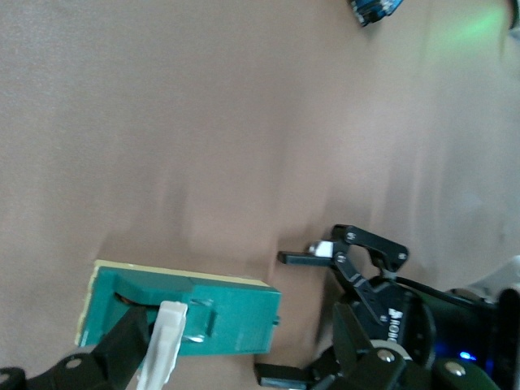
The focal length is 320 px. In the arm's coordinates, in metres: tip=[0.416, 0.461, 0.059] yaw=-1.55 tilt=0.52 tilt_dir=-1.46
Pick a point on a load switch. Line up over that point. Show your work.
Load switch: pixel (211, 317)
Spot straight below the gripper: (219, 292)
Gap right in the picture: about -0.006 m
Gap up in the picture: about -0.013 m
Picture right, in the arm's axes = (cos(yaw), sin(yaw)) = (cos(-1.55), sin(-1.55)) = (0.021, -1.000)
Picture up, in the arm's axes = (-sin(yaw), cos(yaw)) = (1.000, 0.021)
Move = gap right * picture right + gap up * picture up = -0.006 * (0.021, -1.000) + (-0.013) * (1.000, 0.021) = (-0.013, 0.006) m
Goal = tip + move = (0.416, 0.461) + (-0.013, 0.006) = (0.403, 0.467) m
Length of the move = sqrt((-0.013)^2 + 0.006^2) = 0.014 m
Lined up to begin with (within 0.02 m)? 0.014 < 0.02, so yes
